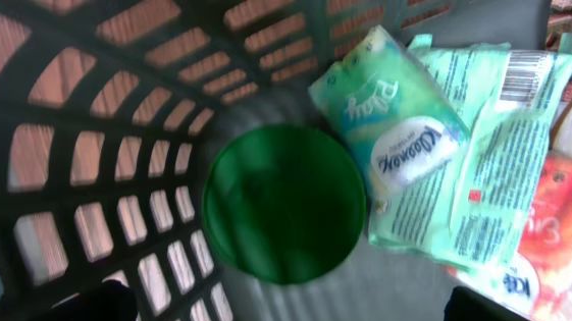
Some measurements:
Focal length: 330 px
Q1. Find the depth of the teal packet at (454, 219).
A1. I'd say 0.162m.

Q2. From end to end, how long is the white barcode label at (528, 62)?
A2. I'd say 0.027m.

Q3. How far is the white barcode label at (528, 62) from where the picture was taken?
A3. Maybe 0.153m.

